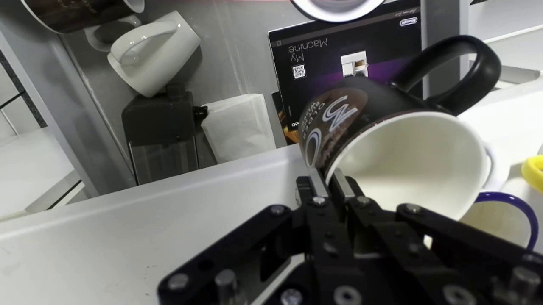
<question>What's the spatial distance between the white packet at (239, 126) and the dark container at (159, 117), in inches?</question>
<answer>4.5 in</answer>
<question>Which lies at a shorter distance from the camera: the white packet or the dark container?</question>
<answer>the dark container</answer>
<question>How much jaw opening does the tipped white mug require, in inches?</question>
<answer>4.1 in</answer>
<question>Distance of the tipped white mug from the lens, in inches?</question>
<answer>13.9 in</answer>
